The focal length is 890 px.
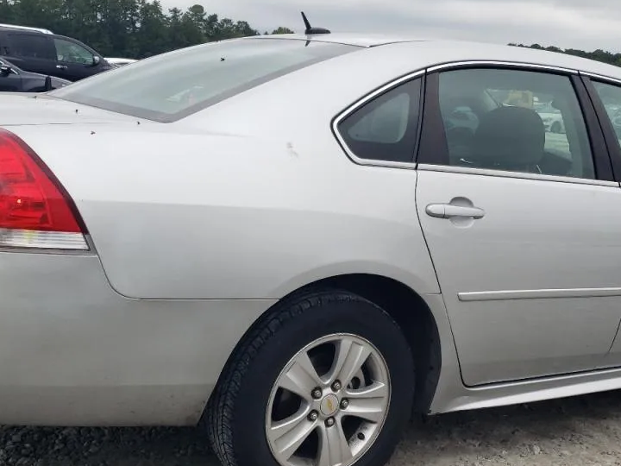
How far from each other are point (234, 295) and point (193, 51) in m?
1.58

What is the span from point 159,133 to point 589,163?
66.5 inches

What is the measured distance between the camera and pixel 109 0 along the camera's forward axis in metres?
68.0

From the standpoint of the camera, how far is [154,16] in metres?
66.5

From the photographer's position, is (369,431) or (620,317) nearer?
(369,431)

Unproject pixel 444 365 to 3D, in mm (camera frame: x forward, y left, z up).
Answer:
(2942, -445, -439)

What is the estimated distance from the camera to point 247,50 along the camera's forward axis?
343cm

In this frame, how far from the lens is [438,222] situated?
282 cm

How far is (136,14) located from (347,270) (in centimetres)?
6811

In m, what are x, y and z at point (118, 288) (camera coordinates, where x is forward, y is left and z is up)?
(2.32, 0.49, -0.14)

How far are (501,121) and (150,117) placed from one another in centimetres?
125

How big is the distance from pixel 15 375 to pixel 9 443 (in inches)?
34.9

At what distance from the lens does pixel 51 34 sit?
18.3 m

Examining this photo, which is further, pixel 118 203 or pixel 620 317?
pixel 620 317

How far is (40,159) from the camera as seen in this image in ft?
7.59

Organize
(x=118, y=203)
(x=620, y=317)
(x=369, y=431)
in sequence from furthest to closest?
1. (x=620, y=317)
2. (x=369, y=431)
3. (x=118, y=203)

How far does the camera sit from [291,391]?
2.63 meters

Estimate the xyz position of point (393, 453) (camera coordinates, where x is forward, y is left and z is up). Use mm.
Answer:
(3123, -293, -772)

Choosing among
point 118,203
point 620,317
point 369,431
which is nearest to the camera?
point 118,203

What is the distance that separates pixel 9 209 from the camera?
227 cm

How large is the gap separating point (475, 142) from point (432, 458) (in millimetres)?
1153

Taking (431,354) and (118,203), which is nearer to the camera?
(118,203)

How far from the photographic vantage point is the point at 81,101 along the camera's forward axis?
10.7 feet
